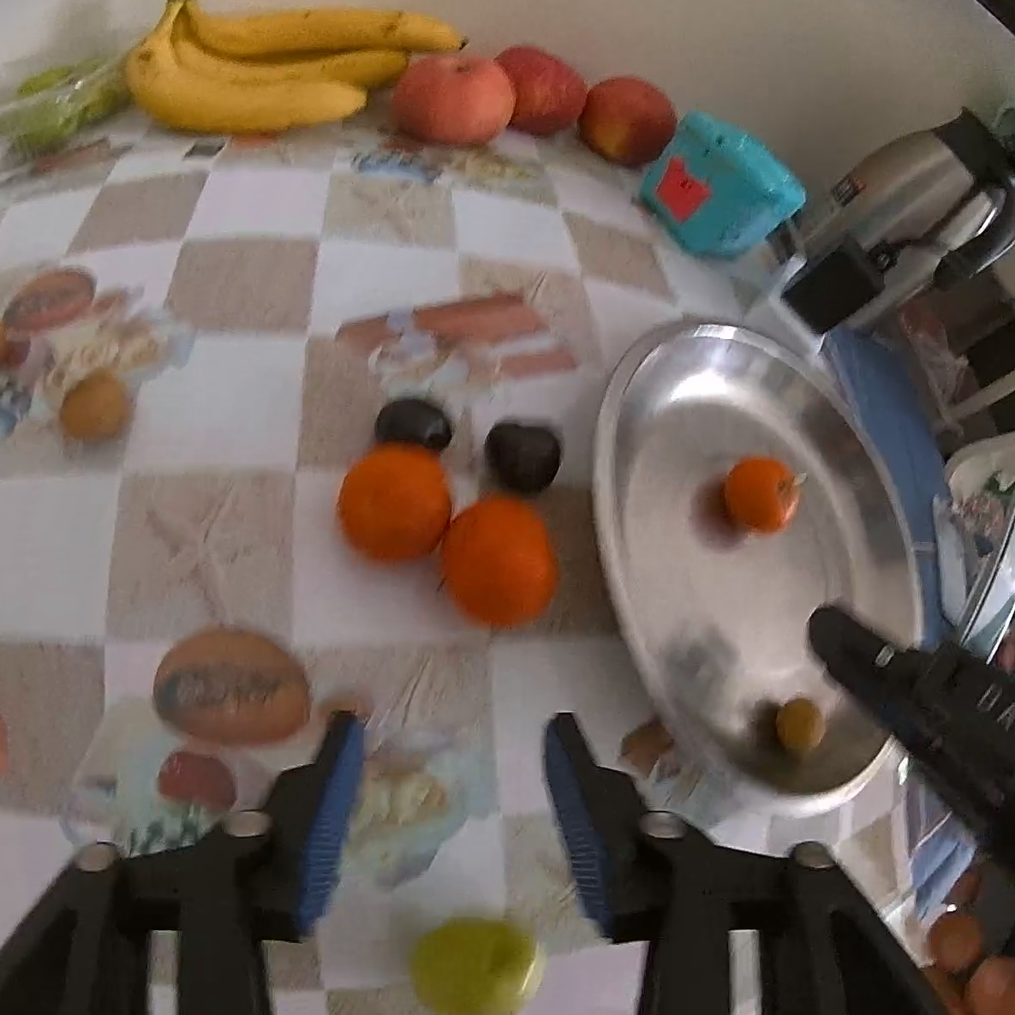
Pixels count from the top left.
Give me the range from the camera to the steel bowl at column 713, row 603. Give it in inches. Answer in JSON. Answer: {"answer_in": 8.4}
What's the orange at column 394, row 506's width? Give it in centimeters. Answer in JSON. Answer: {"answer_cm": 3.5}
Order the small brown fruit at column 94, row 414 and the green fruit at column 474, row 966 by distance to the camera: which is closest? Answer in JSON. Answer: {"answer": "green fruit"}
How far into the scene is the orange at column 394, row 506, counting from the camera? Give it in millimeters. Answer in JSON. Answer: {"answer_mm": 155}
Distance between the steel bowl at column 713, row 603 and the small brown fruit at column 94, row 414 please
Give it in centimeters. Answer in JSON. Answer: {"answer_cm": 25.9}
